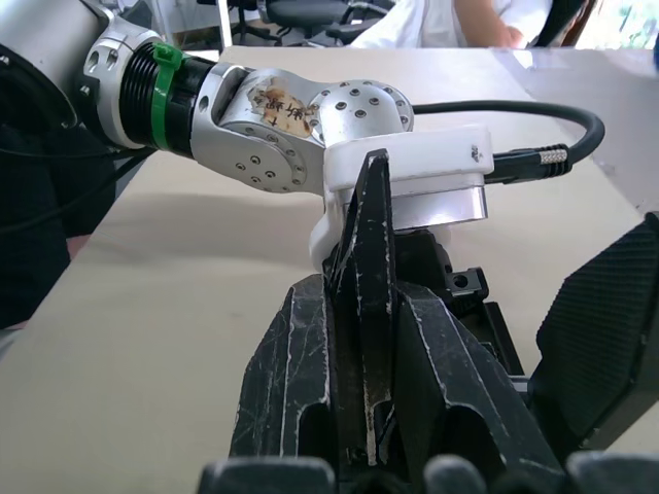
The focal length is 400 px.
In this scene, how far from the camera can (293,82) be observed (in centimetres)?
20.3

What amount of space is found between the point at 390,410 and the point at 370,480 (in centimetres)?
2.1

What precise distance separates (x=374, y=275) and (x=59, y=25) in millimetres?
211

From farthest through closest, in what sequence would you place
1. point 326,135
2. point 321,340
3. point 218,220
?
point 218,220 > point 326,135 > point 321,340

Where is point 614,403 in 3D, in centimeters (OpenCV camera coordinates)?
(5.8, 3.2, 8.1)

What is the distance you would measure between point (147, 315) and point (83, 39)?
14.3 centimetres

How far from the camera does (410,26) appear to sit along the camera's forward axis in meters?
1.199

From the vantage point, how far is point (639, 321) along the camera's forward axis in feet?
0.247

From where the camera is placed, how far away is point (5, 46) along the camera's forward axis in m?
0.175

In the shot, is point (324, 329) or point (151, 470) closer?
point (324, 329)

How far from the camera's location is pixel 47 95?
0.193 meters

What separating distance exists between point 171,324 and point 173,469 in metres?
0.074

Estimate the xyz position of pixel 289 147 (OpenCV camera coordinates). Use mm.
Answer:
(-20, -48, 199)

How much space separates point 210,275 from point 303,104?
0.354ft

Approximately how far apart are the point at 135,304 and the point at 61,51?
129 millimetres

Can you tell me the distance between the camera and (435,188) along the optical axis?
11.6 centimetres

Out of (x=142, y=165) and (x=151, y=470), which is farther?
(x=142, y=165)

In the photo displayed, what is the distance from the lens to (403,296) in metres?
0.080

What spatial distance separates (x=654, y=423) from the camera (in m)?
0.150

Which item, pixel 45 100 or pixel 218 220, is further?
pixel 218 220

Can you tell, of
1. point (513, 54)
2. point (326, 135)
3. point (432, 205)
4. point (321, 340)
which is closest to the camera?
point (321, 340)

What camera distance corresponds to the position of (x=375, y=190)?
0.284 ft

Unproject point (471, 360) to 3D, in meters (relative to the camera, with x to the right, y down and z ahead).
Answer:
(0.022, 0.018, 0.064)
